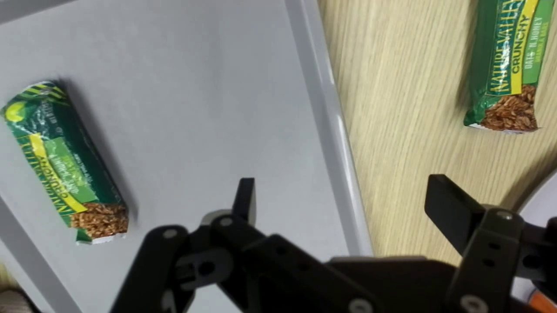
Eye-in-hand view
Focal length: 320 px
The scene depth at the tray at [196, 109] is 9.5 in.
The scene depth at the spot at pixel [32, 41] is 8.7 in.
The green granola bar at [65, 165] appears at a camera distance of 8.9 in.
Going straight from the tray at [196, 109] to the green granola bar at [65, 165] covers 3.9 in.
Along the optical axis, the spot at pixel [373, 241] is offset behind the spot at pixel [78, 140] by 2.5 in.
Going straight from the spot at pixel [78, 140] to the spot at pixel [534, 164] covers 14.3 in.
The segment joining the spot at pixel [259, 196] and the spot at pixel [32, 41] has a length of 7.8 in.
